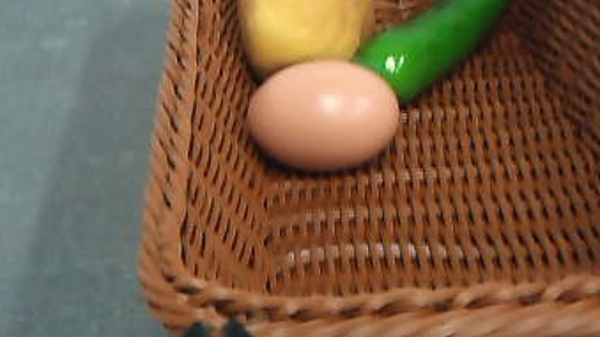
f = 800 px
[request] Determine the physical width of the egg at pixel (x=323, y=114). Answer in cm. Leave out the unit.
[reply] 5.9
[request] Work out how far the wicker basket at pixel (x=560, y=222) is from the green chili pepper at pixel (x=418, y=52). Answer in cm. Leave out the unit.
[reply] 9.6
